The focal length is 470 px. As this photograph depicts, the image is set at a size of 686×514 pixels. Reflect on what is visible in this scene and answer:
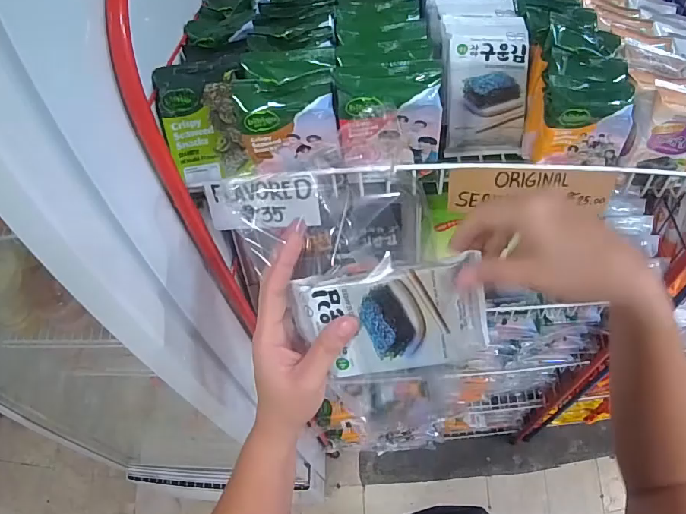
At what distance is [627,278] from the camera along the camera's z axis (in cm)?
24.8

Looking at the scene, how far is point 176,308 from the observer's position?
1.456 ft

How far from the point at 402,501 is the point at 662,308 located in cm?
133.2

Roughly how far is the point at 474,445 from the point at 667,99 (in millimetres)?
1343

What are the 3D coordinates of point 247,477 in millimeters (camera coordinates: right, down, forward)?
(-82, 185, 359)

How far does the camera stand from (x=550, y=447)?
4.431ft

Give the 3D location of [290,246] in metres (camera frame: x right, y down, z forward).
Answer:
(-0.039, -0.008, 0.346)

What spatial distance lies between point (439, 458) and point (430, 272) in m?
1.27

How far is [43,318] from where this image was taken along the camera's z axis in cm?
66.6

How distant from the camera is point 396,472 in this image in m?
1.39

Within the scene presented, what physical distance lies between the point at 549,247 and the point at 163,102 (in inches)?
13.68

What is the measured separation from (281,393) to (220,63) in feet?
0.96

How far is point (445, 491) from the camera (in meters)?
1.34

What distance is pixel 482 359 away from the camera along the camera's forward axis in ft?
2.90

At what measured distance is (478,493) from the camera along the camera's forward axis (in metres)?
1.31

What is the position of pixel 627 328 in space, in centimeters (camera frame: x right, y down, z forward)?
(19.0, 4.5, 26.9)

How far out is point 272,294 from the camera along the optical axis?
0.34 m
